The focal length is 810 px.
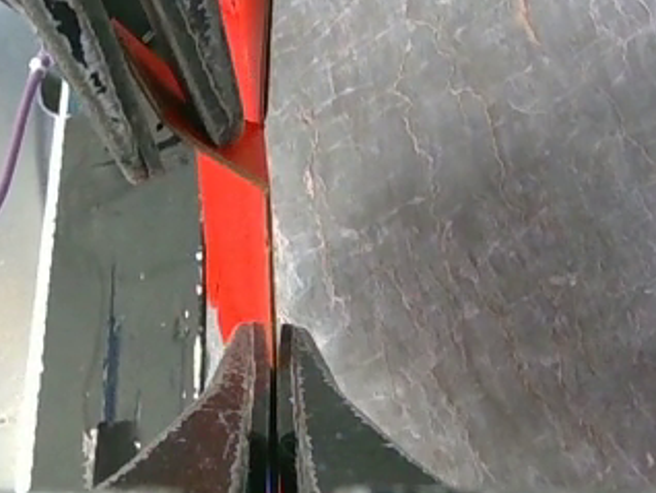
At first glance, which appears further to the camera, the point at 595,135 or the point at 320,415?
the point at 595,135

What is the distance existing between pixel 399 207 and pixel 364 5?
12.1cm

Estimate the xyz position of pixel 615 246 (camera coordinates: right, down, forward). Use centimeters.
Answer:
(10.9, 0.0, 31.2)

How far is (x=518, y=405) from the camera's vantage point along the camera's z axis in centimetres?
31.2

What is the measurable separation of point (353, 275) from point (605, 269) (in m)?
0.110

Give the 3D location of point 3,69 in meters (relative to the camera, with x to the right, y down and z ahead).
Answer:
(-0.243, -0.133, 0.589)

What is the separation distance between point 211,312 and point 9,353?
15.3 cm

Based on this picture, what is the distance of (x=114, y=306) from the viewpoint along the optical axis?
44.2 centimetres

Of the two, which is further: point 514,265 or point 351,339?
point 351,339

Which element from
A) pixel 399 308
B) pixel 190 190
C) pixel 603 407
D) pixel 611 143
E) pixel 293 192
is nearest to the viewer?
pixel 603 407

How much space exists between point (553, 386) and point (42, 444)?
0.279 metres

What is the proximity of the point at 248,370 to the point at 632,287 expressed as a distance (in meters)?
0.225

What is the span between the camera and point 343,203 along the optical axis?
0.386 m

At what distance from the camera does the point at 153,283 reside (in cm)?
43.1

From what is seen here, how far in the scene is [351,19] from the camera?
422mm

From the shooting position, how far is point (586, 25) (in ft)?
1.146

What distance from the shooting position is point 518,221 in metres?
0.336

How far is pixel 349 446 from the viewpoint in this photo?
0.296 ft

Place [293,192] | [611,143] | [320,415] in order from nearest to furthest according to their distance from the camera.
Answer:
1. [320,415]
2. [611,143]
3. [293,192]

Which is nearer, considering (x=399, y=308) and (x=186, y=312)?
(x=399, y=308)

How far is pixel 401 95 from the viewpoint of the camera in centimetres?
38.9

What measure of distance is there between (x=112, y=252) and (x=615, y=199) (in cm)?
27.4

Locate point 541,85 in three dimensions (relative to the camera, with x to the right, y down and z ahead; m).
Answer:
(0.091, -0.069, 0.351)
